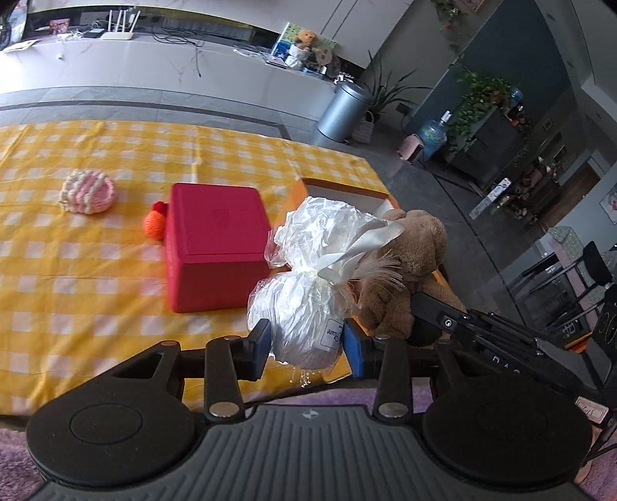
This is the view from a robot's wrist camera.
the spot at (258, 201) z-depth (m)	0.360
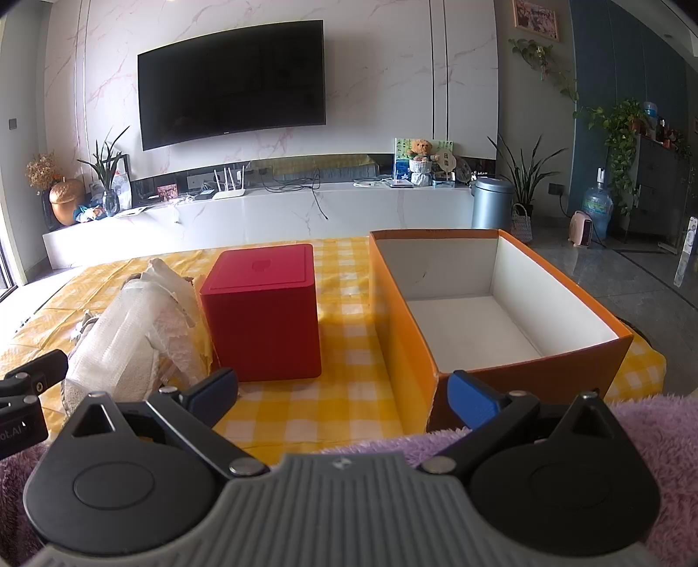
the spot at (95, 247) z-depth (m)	1.775
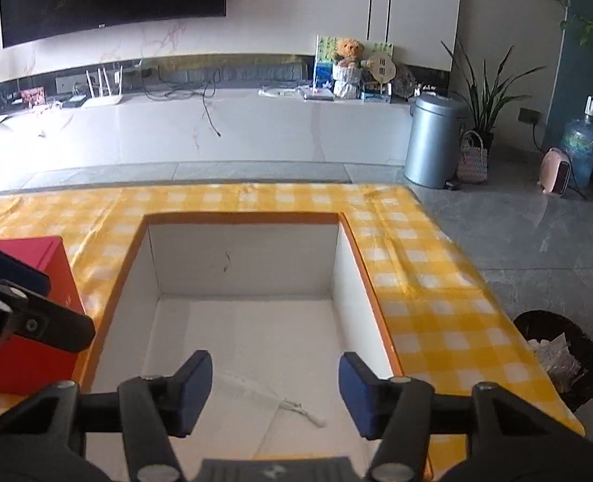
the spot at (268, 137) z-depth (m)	1.821
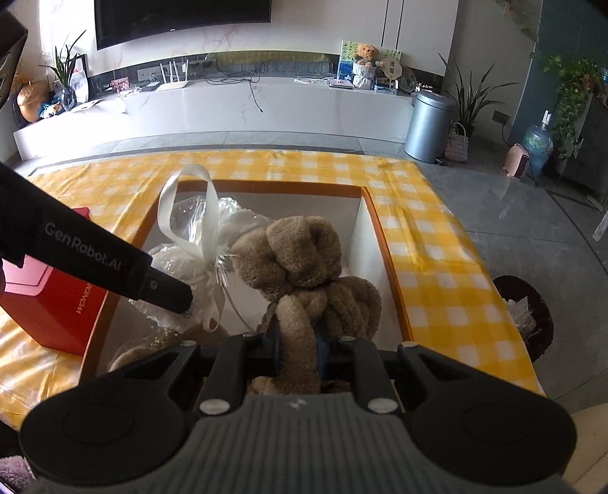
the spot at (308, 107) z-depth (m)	1.548
